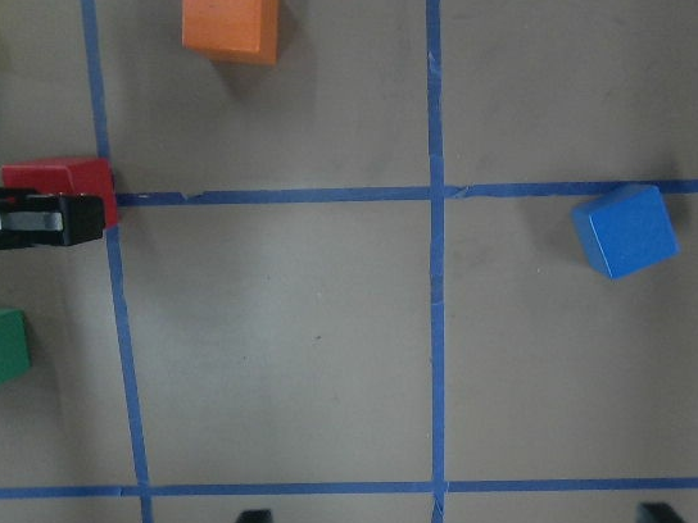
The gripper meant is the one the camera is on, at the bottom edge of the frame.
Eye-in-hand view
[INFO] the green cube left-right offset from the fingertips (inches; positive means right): -12.4
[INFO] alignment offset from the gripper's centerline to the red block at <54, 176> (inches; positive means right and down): [-9.6, -4.6]
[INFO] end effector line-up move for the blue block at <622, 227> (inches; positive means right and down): [5.1, -3.2]
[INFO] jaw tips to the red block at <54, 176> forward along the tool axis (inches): 9.6
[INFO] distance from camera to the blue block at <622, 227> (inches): 15.6
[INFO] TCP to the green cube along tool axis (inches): 11.5
